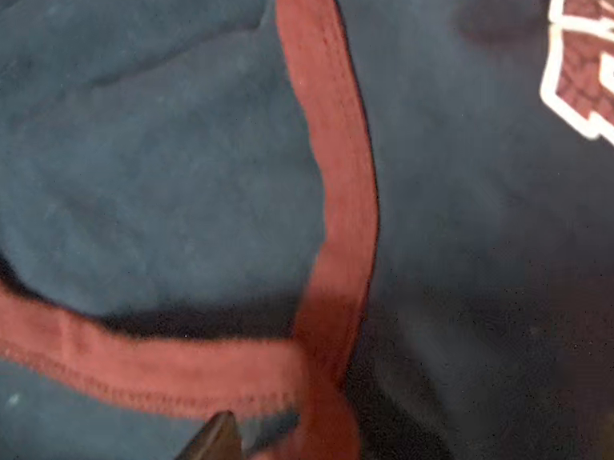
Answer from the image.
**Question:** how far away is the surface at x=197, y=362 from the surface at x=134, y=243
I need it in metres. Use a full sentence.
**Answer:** The vector from the surface at x=134, y=243 to the surface at x=197, y=362 has a length of 0.033 m.

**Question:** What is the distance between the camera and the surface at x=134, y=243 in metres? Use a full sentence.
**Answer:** The image puts the surface at x=134, y=243 at a depth of 0.149 m.

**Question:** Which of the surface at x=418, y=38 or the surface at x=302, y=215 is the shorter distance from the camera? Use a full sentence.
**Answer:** Comparing the surface at x=418, y=38 with the surface at x=302, y=215, the nearer to the camera is the surface at x=418, y=38.

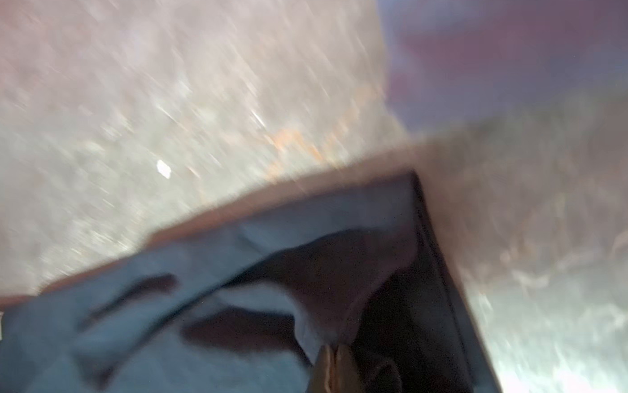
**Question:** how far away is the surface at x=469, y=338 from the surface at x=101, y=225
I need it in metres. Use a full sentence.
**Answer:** The vector from the surface at x=101, y=225 to the surface at x=469, y=338 has a length of 0.260 m.

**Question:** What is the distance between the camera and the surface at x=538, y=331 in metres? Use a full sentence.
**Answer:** The image puts the surface at x=538, y=331 at a depth of 0.113 m.

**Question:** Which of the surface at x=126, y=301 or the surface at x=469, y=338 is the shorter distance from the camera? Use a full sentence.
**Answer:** Comparing the surface at x=126, y=301 with the surface at x=469, y=338, the nearer to the camera is the surface at x=469, y=338.

